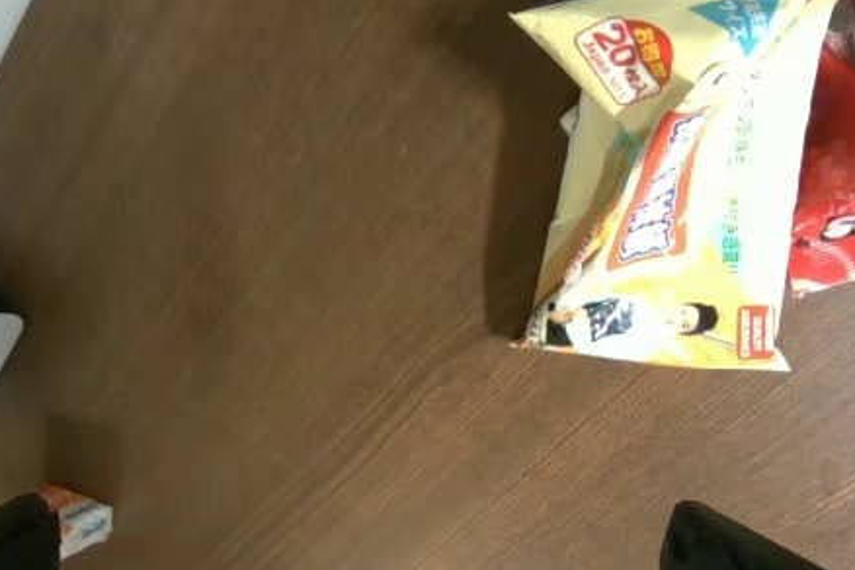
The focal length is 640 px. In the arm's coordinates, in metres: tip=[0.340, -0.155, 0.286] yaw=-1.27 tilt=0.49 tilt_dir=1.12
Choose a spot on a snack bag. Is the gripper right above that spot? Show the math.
Snack bag: pixel (682, 36)
Where the gripper would land: (535, 321)
Offset right in the image: about 0.056 m
Offset up in the image: about 0.121 m
Image right, in the arm's axes = (cos(yaw), sin(yaw)) = (cos(-1.27), sin(-1.27)) = (0.296, -0.955)
Image up, in the arm's axes = (-sin(yaw), cos(yaw)) = (0.955, 0.296)
Move = offset right * image right + offset up * image up = 0.056 * (0.296, -0.955) + 0.121 * (0.955, 0.296) = (0.132, -0.018) m
Goal = tip + move = (0.340, -0.155) + (0.132, -0.018) = (0.472, -0.173) m
Distance to move = sqrt(0.132^2 + (-0.018)^2) = 0.133 m
Lined up (within 0.02 m)? 0.133 >= 0.02, so no
